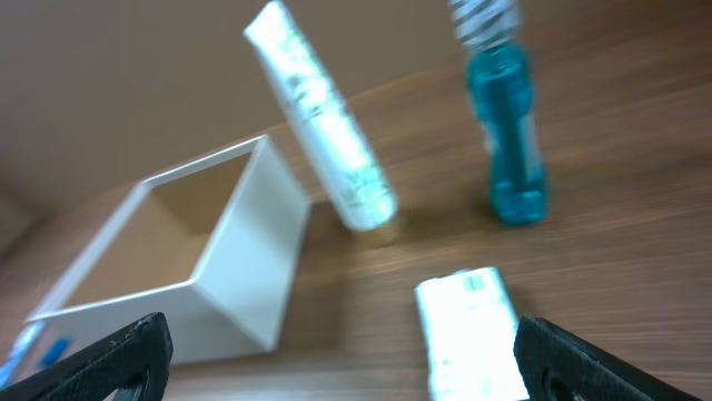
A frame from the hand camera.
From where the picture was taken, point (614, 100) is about 13.8 in away.
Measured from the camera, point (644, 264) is 9.1 in away.
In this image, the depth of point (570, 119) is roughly 14.0 in.
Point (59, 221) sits 31.8 in from the camera.
